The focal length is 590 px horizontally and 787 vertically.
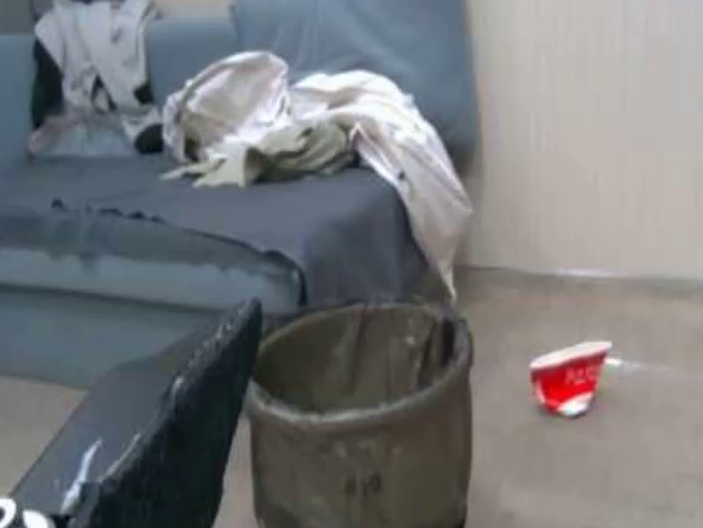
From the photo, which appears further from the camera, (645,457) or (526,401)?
(526,401)

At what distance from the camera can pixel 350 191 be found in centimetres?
116.4

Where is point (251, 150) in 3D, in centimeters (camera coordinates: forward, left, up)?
(126.9, 19.5, 17.0)

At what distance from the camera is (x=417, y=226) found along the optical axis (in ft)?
4.16

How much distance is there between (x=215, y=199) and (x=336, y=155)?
0.27m

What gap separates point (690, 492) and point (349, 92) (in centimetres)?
96.4

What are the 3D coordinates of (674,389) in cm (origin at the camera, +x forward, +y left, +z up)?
(99.1, -58.1, -16.8)

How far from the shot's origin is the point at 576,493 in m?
0.80

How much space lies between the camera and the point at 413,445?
553 millimetres

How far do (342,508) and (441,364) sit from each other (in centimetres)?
19.3

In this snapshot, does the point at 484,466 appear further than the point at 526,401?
No

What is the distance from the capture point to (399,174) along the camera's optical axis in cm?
123.4

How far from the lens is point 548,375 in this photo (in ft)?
3.15

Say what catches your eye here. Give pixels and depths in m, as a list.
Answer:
- bin [364,473]: 0.546 m

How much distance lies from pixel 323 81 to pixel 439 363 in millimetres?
868

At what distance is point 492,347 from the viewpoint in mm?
1224

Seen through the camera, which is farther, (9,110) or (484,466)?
(9,110)

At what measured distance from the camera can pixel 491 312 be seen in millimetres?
1372
